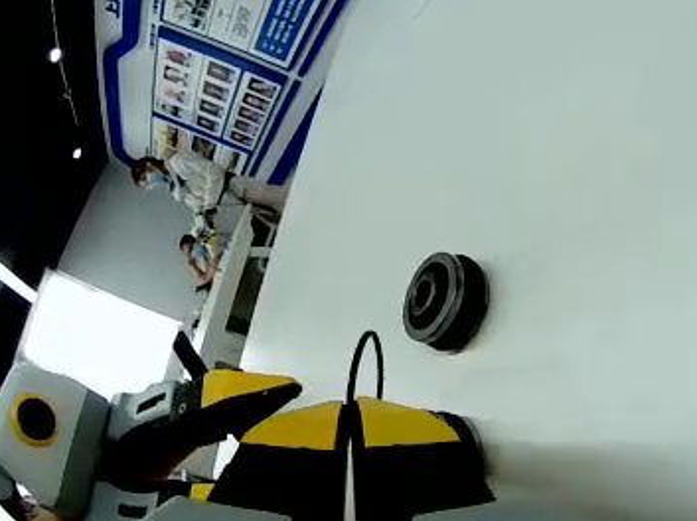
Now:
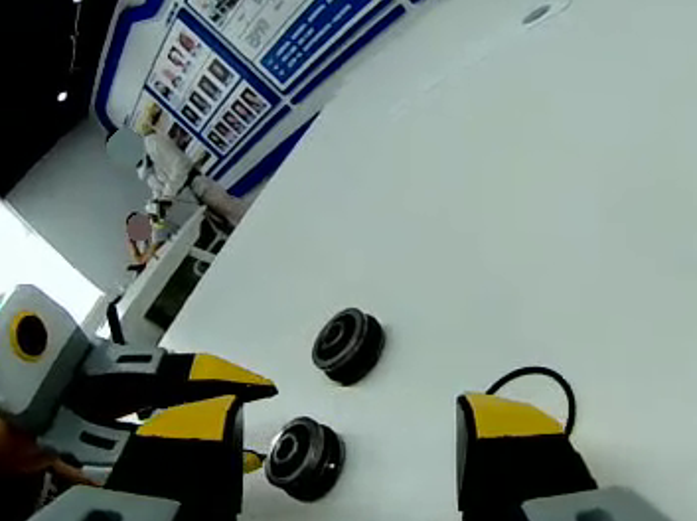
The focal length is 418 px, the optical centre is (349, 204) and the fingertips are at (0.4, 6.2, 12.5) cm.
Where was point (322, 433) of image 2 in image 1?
[447, 420]
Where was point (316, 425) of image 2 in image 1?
[435, 413]
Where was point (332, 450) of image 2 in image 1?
[467, 445]
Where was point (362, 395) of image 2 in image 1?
[480, 359]
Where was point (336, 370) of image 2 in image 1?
[441, 336]
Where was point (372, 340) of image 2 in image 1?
[474, 286]
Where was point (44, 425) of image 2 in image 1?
[84, 508]
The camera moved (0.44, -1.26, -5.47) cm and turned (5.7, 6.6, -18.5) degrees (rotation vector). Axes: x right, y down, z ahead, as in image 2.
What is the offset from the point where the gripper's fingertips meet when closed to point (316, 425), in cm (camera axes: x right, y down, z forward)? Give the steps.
In image 1: (435, 413)
Lens distortion: large, but it has little effect on this depth
With the camera's turn undone = (435, 413) rotated by (-5.7, -6.6, 18.5) degrees = (309, 475)
Disparity in y = 475 - 425 = 50 px
Pixels from centre = 475 - 204 = 271 px
Depth = (focal length × move down - pixels from centre × move ahead) / disparity = (418 × (-1.26) - 271 × (-5.47)) / 50 = (-526.68 - (-1482.37)) / 50 = 955.69 / 50 = 19.1 cm
Right of the camera ≈ -1.7 cm
Down from the camera ≈ 11.2 cm
Offset = (right, down, depth) - fingertips = (-1.7, 11.2, 19.1) - (0.4, 6.2, 12.5) = (-2.1, 5.0, 6.6) cm
Between the fingers? no
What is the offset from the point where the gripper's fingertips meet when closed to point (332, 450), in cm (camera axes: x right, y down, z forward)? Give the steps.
In image 1: (467, 445)
Lens distortion: large, but it has little effect on this depth
With the camera's turn undone = (467, 445) rotated by (-5.7, -6.6, 18.5) degrees = (331, 518)
Disparity in y = 518 - 450 = 68 px
Pixels from centre = 518 - 204 = 314 px
Depth = (focal length × move down - pixels from centre × move ahead) / disparity = (418 × (-1.26) - 314 × (-5.47)) / 68 = (-526.68 - (-1717.58)) / 68 = 1190.9 / 68 = 17.5 cm
Right of the camera ≈ -0.8 cm
Down from the camera ≈ 11.8 cm
Offset = (right, down, depth) - fingertips = (-0.8, 11.8, 17.5) - (0.4, 6.2, 12.5) = (-1.2, 5.6, 5.0) cm
Between the fingers? no
